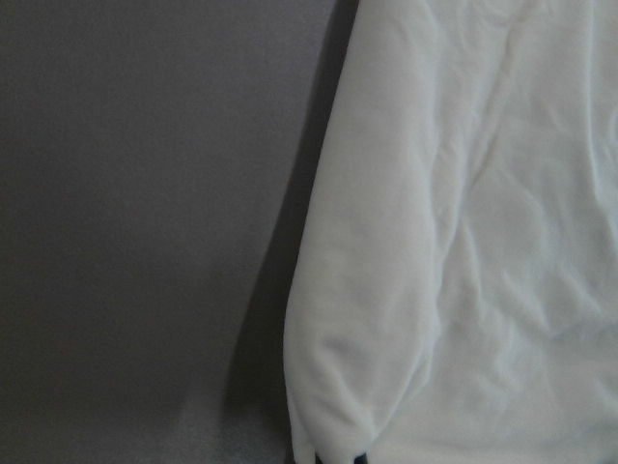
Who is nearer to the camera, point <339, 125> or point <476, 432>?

point <339, 125>

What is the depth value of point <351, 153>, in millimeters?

147

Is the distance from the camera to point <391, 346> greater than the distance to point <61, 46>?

yes

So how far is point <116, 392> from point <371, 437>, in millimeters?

77

